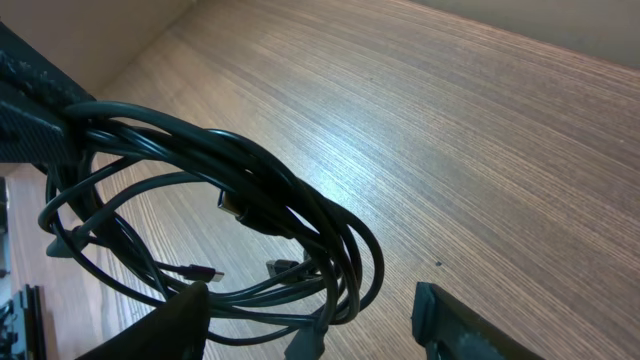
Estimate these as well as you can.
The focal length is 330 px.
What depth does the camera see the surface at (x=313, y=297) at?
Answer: The surface at (x=313, y=297) has a depth from the camera of 13.2 inches.
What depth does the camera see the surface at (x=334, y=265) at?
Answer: The surface at (x=334, y=265) has a depth from the camera of 4.5 inches.
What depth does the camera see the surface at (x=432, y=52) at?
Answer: The surface at (x=432, y=52) has a depth from the camera of 16.8 inches.
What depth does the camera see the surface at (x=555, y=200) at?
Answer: The surface at (x=555, y=200) has a depth from the camera of 11.5 inches.
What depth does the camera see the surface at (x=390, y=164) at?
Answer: The surface at (x=390, y=164) has a depth from the camera of 14.8 inches.
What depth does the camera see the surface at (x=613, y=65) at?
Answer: The surface at (x=613, y=65) has a depth from the camera of 12.9 inches.
